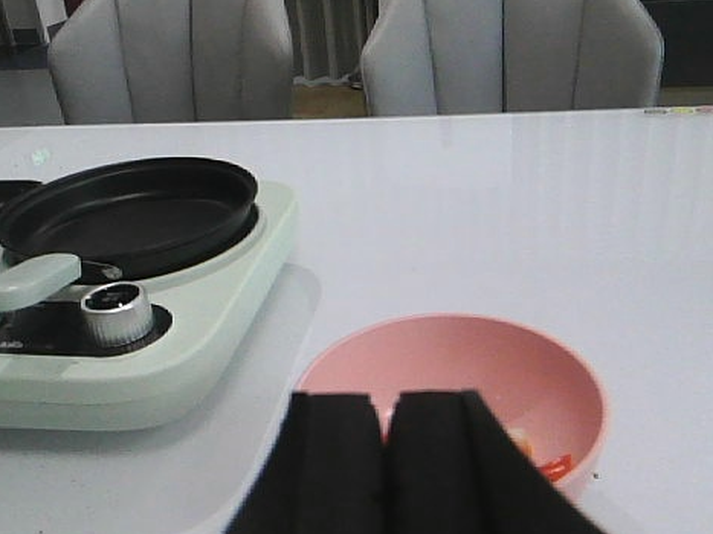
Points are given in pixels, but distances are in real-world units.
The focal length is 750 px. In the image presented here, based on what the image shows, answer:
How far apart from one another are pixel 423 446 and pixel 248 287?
0.345m

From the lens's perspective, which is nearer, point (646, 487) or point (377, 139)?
point (646, 487)

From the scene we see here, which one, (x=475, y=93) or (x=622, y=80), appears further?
(x=475, y=93)

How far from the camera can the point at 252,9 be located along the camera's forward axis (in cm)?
138.3

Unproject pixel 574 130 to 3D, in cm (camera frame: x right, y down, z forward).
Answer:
(24.5, -15.3, 83.6)

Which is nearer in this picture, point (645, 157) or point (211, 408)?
point (211, 408)

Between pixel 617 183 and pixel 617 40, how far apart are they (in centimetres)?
59.9

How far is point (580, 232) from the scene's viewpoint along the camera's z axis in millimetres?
599

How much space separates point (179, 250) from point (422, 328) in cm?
15.8

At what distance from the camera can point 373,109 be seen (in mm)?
1234

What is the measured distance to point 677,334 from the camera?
1.517ft

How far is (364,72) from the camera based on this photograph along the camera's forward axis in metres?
1.231

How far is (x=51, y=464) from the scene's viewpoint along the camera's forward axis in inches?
15.52

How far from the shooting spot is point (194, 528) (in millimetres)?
351

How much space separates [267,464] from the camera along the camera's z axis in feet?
0.309

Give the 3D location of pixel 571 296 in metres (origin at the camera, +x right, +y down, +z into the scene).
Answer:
(0.147, 0.020, 0.512)

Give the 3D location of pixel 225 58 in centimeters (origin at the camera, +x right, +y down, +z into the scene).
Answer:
(-25.3, -40.3, 145.0)

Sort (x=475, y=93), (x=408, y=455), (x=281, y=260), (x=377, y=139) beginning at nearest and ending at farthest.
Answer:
1. (x=408, y=455)
2. (x=281, y=260)
3. (x=377, y=139)
4. (x=475, y=93)

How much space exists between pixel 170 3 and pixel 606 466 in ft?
4.435

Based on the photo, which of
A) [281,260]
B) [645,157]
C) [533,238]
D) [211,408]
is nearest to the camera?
[211,408]

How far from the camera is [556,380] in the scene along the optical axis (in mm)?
353

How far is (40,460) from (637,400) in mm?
317

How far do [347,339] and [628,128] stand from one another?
1.922 feet
